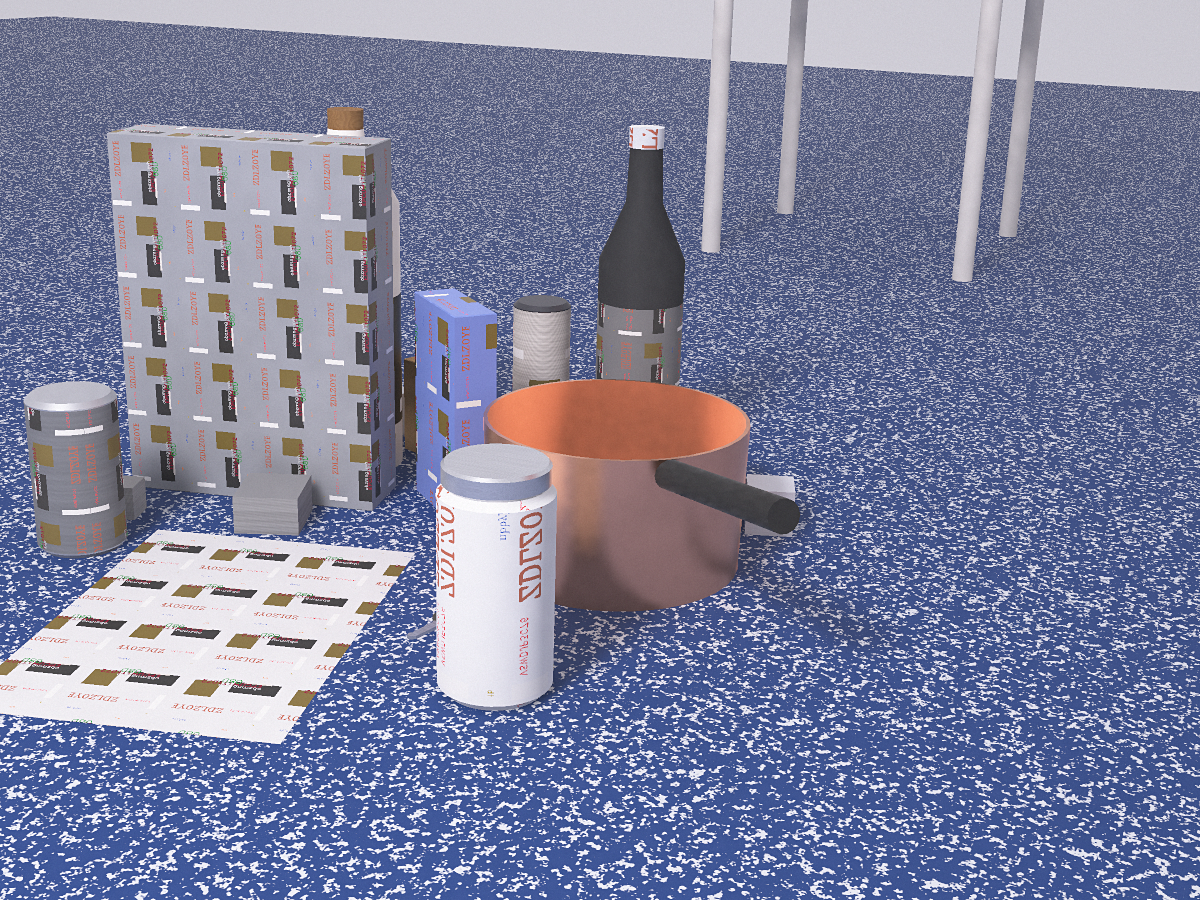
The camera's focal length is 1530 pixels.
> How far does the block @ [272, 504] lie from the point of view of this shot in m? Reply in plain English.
Roughly 1.20 metres.
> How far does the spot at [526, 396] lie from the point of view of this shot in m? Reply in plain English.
Roughly 1.21 metres.
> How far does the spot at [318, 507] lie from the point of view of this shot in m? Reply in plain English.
Roughly 1.27 metres.
